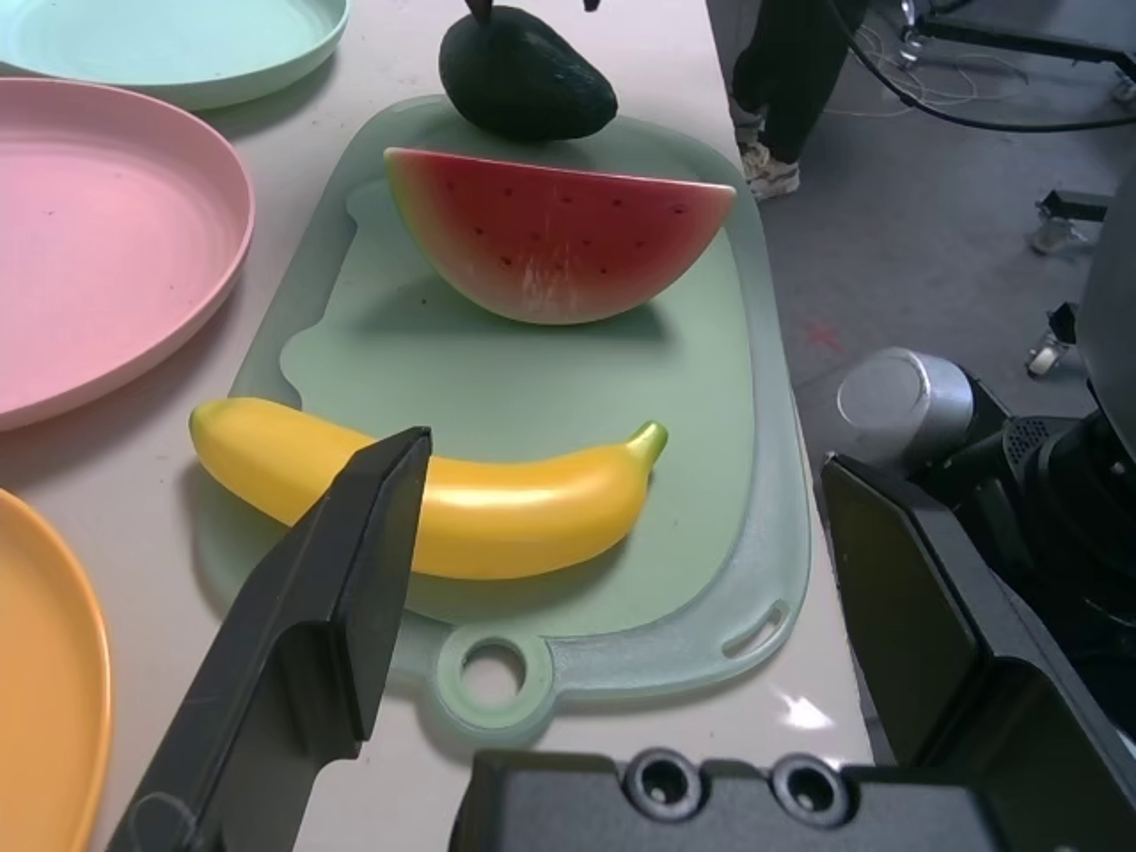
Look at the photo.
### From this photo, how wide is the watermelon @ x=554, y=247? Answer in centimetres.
Approx. 6.1 centimetres.

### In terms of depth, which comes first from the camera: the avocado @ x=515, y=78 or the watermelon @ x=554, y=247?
The watermelon.

